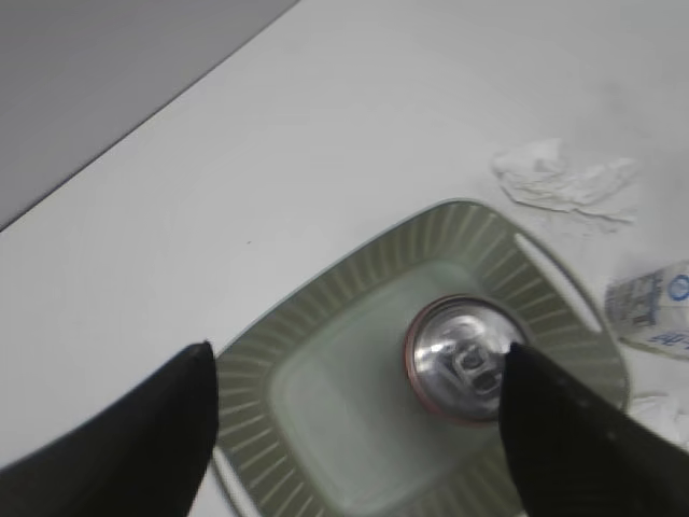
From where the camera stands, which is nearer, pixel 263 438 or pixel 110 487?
pixel 110 487

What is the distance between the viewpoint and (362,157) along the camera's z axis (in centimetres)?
40.3

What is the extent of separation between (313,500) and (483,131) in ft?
0.934

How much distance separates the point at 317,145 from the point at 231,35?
0.393ft

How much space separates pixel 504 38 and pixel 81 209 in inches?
13.73

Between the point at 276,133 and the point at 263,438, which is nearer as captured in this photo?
the point at 263,438

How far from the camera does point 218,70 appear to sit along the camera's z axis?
16.59 inches

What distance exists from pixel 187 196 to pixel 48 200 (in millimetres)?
99

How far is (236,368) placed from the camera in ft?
1.059

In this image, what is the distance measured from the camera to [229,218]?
0.388m

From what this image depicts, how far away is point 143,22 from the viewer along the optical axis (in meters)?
0.385

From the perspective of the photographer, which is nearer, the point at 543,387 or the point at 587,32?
the point at 543,387

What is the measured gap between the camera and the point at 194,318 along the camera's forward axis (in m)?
0.365

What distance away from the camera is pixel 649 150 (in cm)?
40.1

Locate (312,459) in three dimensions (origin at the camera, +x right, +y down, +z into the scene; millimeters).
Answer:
(-22, 138, 340)

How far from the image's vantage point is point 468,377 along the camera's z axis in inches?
11.03

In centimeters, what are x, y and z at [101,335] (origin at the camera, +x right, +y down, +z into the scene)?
(-16.9, 6.3, 36.5)

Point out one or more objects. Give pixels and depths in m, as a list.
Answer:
- cola (465,359): 0.283 m
- basket (355,312): 0.363 m
